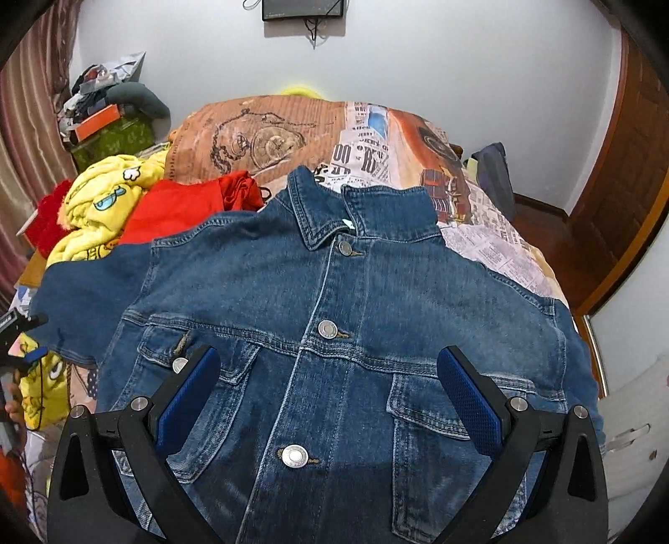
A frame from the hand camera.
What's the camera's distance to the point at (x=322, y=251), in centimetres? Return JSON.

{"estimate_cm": 26.9}

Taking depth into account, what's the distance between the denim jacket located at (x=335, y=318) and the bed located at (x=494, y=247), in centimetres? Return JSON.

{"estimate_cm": 26.5}

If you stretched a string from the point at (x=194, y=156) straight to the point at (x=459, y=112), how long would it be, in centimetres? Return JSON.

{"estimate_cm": 139.1}

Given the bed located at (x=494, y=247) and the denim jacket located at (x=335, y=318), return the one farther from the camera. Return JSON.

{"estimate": "bed"}

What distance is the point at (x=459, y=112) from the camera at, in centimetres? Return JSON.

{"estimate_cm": 110.3}

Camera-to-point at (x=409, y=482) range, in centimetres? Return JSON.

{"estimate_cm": 11.8}

